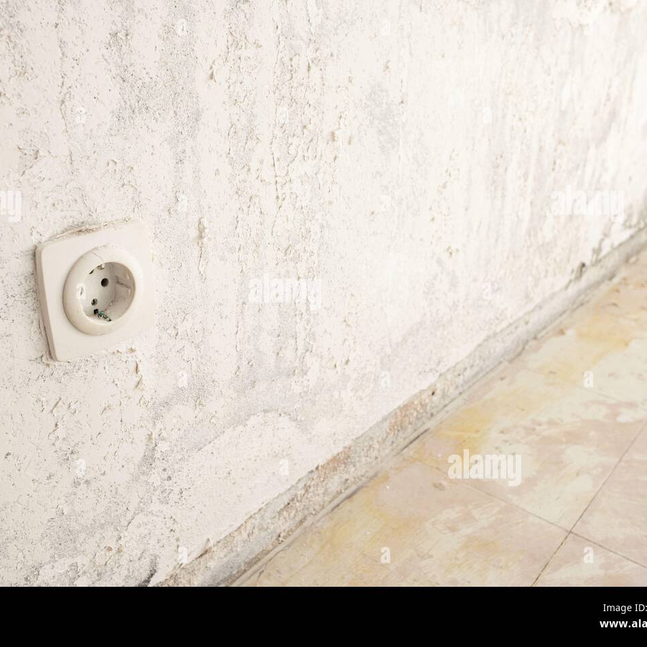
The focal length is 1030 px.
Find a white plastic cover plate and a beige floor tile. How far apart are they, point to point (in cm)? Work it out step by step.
White plastic cover plate: pixel (96, 289), depth ≈ 68.5 cm
Beige floor tile: pixel (416, 539), depth ≈ 89.1 cm
Gap in the image plane ≈ 31.9 cm
Depth gap = 89.1 - 68.5 = 20.6 cm
Total distance = √(gap in the image plane² + depth gap²) = √(31.9² + 20.6²) = 38.0 cm
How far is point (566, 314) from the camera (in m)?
1.288
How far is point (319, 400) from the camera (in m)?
0.889
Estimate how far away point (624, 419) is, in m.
1.044
